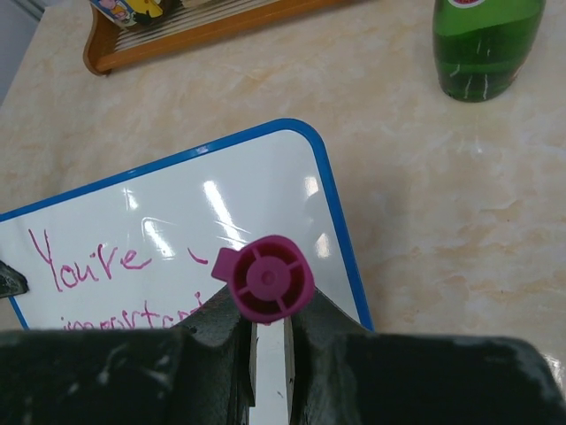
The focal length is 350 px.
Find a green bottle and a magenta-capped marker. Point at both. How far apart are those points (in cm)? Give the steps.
Green bottle: pixel (484, 37), depth ~ 23.1 cm
Magenta-capped marker: pixel (268, 274), depth ~ 7.8 cm
Gap in the image plane ~ 19.3 cm
Depth gap = 23.1 - 7.8 = 15.3 cm
Straight-line distance = sqrt(gap in the image plane**2 + depth gap**2) = sqrt(19.3**2 + 15.3**2) = 24.6 cm
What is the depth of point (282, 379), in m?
0.23
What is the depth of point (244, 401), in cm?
8.1
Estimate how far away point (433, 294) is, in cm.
26.0
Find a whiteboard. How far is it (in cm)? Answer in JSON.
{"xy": [117, 252], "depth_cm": 24.2}
